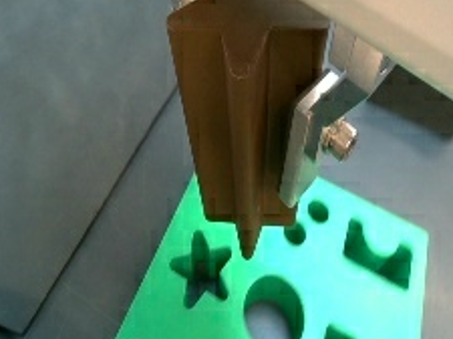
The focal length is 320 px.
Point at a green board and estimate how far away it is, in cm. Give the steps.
Location: (347, 281)
Opposite edges: (127, 317), (421, 317)
Span in pixels = 421 - 127 = 294 px
Physical span ≈ 25.5 cm
Distance from the camera = focal length · physical span / span in pixels = 320 · 25.5 / 294 = 27.8 cm
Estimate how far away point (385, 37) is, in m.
0.064
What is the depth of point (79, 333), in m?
0.307
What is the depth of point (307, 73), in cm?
11.4
